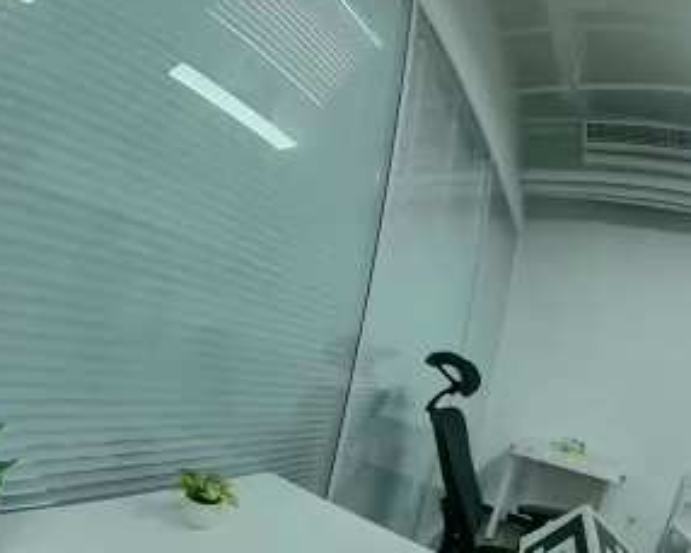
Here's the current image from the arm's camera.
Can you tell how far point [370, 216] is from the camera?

Approximately 1.067 m.

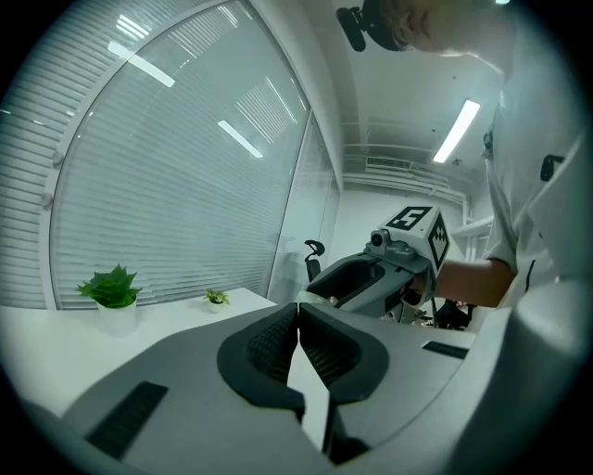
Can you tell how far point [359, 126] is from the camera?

Approximately 2.058 m.

